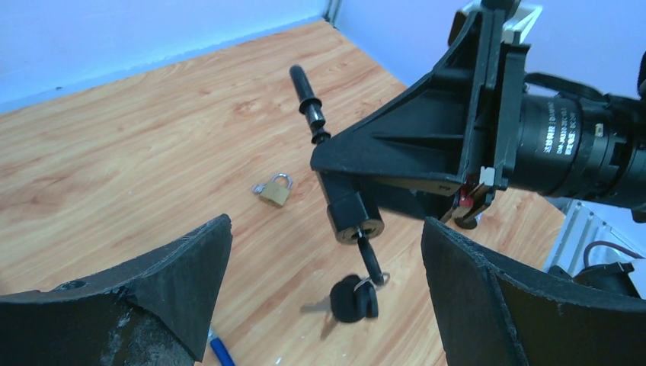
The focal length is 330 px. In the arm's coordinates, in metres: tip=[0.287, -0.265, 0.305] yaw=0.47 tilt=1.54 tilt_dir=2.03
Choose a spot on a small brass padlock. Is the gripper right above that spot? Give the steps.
Small brass padlock: at (272, 192)
Where the gripper would land: (262, 351)
Gap right in the picture ≈ -0.013 m (measured parallel to the ground, though from here the point appears right of the landing spot)
Gap up in the picture ≈ 0.211 m
Picture right, in the arm's axes = (cos(yaw), sin(yaw)) = (cos(0.47), sin(0.47)) = (0.892, 0.453)
Picture up, in the arm's axes = (-sin(yaw), cos(yaw)) = (-0.453, 0.892)
Move = gap right * picture right + gap up * picture up = -0.013 * (0.892, 0.453) + 0.211 * (-0.453, 0.892) = (-0.107, 0.182) m
Goal = tip + move = (0.287, -0.265) + (-0.107, 0.182) = (0.180, -0.083) m
Length of the move = sqrt((-0.107)^2 + 0.182^2) = 0.211 m
Lined up (within 0.02 m)? 0.211 >= 0.02, so no
